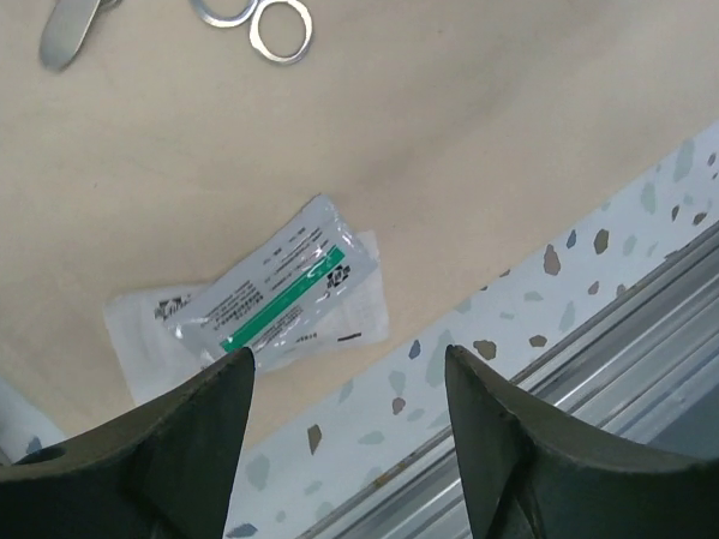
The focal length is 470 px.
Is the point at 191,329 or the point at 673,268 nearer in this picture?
the point at 191,329

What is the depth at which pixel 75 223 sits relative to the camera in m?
0.20

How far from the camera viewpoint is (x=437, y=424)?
28.4 centimetres

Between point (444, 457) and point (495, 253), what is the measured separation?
0.445ft

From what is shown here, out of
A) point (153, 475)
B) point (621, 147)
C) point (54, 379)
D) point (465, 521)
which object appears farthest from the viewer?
point (465, 521)

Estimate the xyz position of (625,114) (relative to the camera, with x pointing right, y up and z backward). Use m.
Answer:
(0.159, 0.092, -0.272)

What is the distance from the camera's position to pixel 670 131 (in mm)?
286

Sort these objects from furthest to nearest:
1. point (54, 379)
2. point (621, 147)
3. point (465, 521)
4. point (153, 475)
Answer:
point (465, 521), point (621, 147), point (54, 379), point (153, 475)

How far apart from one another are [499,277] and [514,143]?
3.02 inches

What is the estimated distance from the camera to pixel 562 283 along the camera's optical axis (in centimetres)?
28.9

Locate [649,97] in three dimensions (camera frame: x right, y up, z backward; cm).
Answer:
(17.5, 10.4, -27.5)

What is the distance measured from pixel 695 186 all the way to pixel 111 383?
36.9cm

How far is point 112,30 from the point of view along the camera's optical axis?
185mm

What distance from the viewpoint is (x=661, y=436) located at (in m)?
0.35

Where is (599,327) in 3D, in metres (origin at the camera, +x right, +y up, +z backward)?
(0.163, -0.039, -0.310)

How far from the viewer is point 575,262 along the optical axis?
0.947 feet

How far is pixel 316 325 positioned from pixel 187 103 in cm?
11.5

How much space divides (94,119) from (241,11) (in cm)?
7.5

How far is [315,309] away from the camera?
0.23 meters

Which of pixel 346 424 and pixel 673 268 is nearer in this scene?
pixel 346 424

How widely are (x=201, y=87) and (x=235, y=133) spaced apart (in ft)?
0.07

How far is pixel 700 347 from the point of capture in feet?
1.13

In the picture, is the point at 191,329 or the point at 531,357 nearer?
the point at 191,329
